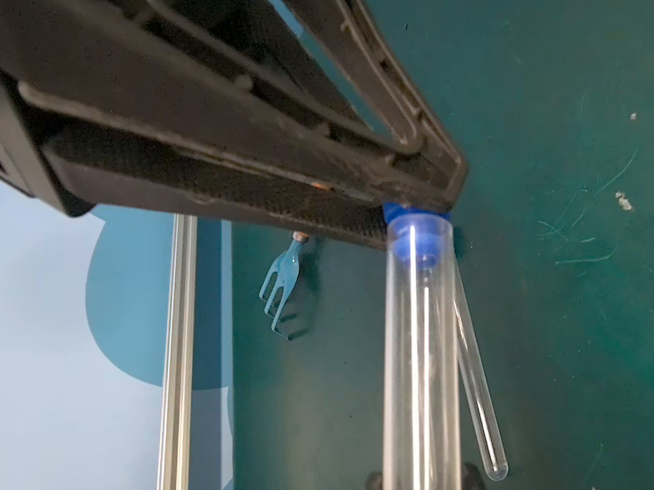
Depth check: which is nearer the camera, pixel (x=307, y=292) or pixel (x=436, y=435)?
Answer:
Pixel (x=436, y=435), by the look of it.
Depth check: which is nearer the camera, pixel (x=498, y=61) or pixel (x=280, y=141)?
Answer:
Pixel (x=280, y=141), by the look of it.
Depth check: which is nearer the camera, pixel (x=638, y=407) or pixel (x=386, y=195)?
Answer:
Pixel (x=386, y=195), by the look of it.
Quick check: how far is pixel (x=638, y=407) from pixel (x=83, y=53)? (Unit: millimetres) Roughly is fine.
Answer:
Around 223 millimetres.
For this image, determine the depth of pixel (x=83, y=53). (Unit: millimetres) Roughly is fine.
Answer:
It's 69 millimetres away.
